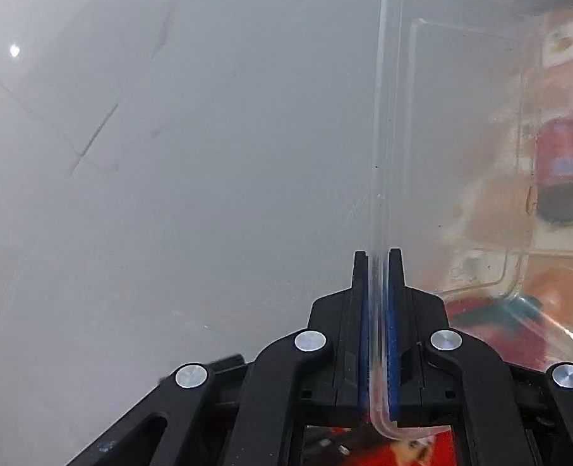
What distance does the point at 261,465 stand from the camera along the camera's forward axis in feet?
0.180

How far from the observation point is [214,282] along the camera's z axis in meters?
0.399

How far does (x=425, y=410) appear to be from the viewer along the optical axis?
6.8 centimetres

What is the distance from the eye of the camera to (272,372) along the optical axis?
0.075 m

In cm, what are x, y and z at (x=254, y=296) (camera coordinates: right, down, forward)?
(-3.6, 6.7, 41.3)

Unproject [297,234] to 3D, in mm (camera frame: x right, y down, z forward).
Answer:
(12, 1, 429)

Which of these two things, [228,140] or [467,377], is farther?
[228,140]

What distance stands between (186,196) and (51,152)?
0.153m

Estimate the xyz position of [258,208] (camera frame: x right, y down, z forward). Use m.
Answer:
(-0.031, -0.025, 0.418)

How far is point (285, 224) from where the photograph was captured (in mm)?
426

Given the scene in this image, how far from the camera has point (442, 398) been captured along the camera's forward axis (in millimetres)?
68

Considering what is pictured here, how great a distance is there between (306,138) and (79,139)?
0.252 metres

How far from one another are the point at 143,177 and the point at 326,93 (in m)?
0.230

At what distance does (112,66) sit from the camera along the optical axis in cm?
35.6

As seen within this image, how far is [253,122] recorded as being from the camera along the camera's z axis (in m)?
0.415

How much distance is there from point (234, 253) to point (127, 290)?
0.122 metres

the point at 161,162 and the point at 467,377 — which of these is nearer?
the point at 467,377

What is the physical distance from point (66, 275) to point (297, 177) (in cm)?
27.3

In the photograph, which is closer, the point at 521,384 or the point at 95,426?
the point at 521,384

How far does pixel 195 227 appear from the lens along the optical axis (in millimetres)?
396

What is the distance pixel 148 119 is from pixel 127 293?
0.174 meters
